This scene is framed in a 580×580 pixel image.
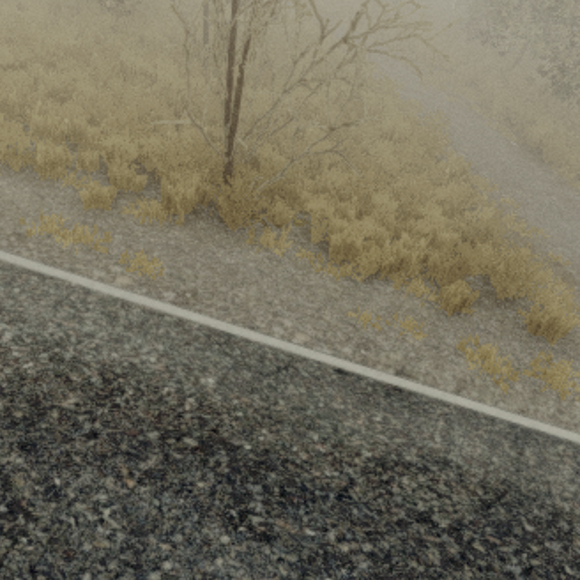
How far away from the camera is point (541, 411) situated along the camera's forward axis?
19.7 ft

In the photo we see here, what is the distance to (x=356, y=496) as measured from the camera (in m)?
4.10

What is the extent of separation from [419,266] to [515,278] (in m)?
1.27

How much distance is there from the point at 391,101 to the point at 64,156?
8184mm

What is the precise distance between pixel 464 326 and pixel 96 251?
448 cm

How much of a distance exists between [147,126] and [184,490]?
6.51 metres

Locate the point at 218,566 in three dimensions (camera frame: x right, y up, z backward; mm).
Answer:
(-451, -1740, -3291)

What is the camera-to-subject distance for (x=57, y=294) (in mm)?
5367

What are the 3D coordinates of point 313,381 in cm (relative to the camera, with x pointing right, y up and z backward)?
(22, -87, -522)

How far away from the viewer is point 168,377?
4.73m

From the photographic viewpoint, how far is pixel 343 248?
775 centimetres

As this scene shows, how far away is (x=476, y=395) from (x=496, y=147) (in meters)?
11.0

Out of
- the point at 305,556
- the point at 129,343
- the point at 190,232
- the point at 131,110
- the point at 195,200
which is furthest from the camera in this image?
the point at 131,110

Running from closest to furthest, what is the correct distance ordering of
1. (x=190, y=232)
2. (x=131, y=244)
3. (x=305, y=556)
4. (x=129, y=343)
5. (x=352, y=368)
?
(x=305, y=556), (x=129, y=343), (x=352, y=368), (x=131, y=244), (x=190, y=232)

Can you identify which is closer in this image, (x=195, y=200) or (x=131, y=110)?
(x=195, y=200)

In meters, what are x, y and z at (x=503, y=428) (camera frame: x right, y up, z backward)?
(2.05, -1.35, -5.35)

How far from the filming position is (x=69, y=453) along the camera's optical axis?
3758 mm

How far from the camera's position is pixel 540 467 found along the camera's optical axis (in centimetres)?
497

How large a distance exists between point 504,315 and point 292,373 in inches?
148

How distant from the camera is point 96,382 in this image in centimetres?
444

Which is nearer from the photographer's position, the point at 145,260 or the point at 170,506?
the point at 170,506

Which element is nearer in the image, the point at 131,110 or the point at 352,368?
the point at 352,368

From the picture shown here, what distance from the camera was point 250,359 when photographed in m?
5.25
